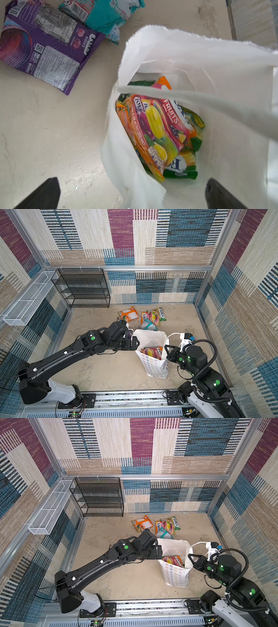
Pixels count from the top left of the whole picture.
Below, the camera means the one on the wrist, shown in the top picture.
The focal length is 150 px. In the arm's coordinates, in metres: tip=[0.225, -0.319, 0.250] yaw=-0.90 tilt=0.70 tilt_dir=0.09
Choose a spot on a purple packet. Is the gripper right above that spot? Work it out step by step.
Purple packet: pixel (45, 40)
Where the gripper would land: (79, 139)
Offset right in the picture: about -0.066 m
Offset up in the picture: about 0.161 m
Picture right, in the arm's axes = (cos(yaw), sin(yaw)) = (cos(-0.90), sin(-0.90)) = (0.622, -0.783)
Picture up, in the arm's axes = (-sin(yaw), cos(yaw)) = (0.783, 0.622)
Move = offset right * picture right + offset up * picture up = -0.066 * (0.622, -0.783) + 0.161 * (0.783, 0.622) = (0.085, 0.152) m
New position = tip + move = (0.225, -0.319) + (0.085, 0.152) = (0.310, -0.167) m
Distance to move = sqrt(0.085^2 + 0.152^2) = 0.174 m
Lined up (within 0.02 m)? 0.174 >= 0.02, so no
